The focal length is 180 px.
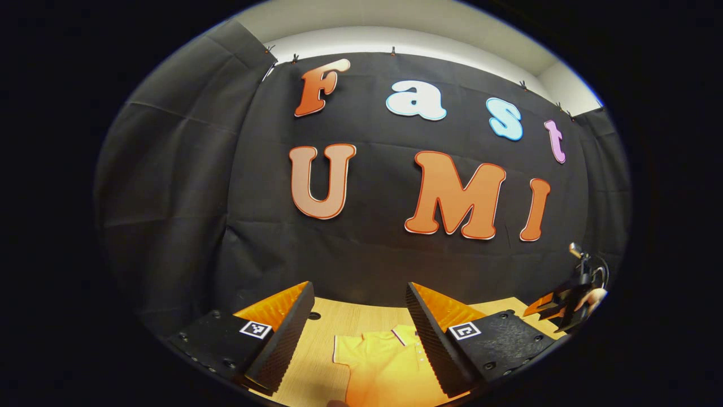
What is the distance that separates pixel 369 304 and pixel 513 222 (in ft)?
2.38

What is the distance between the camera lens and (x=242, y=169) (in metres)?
0.61

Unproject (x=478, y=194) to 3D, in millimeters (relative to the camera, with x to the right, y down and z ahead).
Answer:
(412, -55, 547)

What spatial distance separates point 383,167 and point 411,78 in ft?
1.56

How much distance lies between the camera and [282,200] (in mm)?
689

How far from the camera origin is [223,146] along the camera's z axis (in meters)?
0.55

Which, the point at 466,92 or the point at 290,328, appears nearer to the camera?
the point at 290,328

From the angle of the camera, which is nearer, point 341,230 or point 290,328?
point 290,328

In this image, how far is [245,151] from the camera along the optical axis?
2.017ft

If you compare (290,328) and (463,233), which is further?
(463,233)

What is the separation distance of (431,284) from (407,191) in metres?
0.43

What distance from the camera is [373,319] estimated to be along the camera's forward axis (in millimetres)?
566

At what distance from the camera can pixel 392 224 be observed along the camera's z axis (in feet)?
2.05

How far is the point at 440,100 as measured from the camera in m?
0.55

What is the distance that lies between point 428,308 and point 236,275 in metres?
0.80

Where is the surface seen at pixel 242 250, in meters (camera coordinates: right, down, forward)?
(-0.502, 0.200, 0.617)

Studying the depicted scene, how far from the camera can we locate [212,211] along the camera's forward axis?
1.705 ft

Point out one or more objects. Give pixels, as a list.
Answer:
- shirt (384, 367)
